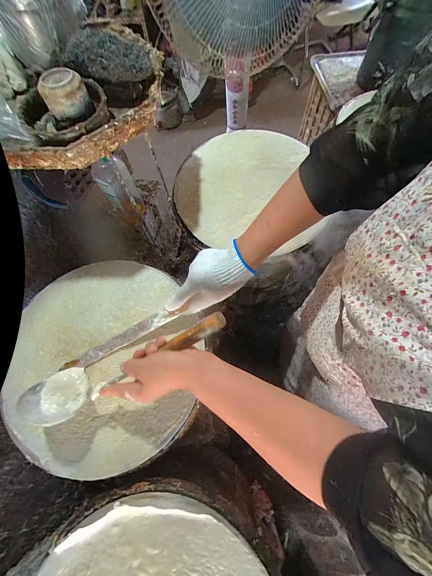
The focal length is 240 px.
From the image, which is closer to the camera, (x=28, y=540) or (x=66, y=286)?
(x=66, y=286)

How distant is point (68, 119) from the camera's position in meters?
0.391

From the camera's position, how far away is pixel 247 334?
1.360 meters

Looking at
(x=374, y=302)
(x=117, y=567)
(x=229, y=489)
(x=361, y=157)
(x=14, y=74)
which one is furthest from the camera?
(x=229, y=489)

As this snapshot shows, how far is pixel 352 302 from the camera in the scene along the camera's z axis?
0.261 m

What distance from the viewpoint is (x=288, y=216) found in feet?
1.138

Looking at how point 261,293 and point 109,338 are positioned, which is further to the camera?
point 261,293

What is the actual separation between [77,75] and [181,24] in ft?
1.153

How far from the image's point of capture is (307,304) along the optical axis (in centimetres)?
52.3

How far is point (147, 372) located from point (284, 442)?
180 millimetres

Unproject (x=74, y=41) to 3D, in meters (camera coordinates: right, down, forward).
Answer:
(-0.235, -0.410, 0.397)

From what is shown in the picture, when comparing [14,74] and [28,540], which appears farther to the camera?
[28,540]

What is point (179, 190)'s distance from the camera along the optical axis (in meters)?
0.590

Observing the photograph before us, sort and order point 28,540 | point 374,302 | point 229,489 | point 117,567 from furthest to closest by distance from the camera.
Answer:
point 28,540
point 229,489
point 117,567
point 374,302

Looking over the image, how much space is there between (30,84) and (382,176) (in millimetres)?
657

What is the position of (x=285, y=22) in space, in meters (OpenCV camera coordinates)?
(0.177, -0.680, 0.611)

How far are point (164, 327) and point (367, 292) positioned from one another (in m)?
0.344

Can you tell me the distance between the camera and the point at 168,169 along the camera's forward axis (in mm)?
1710

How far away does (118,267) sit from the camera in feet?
1.701

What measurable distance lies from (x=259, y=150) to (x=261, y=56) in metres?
0.298

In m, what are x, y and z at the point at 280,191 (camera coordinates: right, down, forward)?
(0.098, -0.146, 0.363)

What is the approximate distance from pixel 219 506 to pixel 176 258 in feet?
2.732

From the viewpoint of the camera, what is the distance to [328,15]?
1567mm
